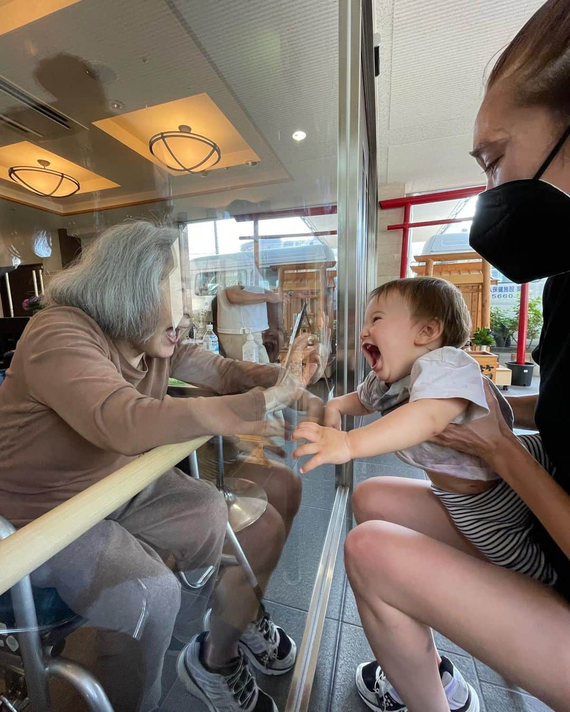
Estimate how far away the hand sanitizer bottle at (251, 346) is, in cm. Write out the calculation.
Edges: (249, 329), (251, 362)
Real size: about 9.2 cm
Size in pixels = sqrt((251 - 249)^2 + (362 - 329)^2) = 33 px
Focal length: about 340 px
Distance = focal length * real size / size in pixels = 340 * 9.2 / 33 = 94.8 cm
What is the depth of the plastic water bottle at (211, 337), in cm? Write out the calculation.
Edges: (210, 323), (212, 352)
Real size: about 7.1 cm
Size in pixels = sqrt((212 - 210)^2 + (352 - 323)^2) = 29 px
Distance = focal length * real size / size in pixels = 340 * 7.1 / 29 = 83.2 cm
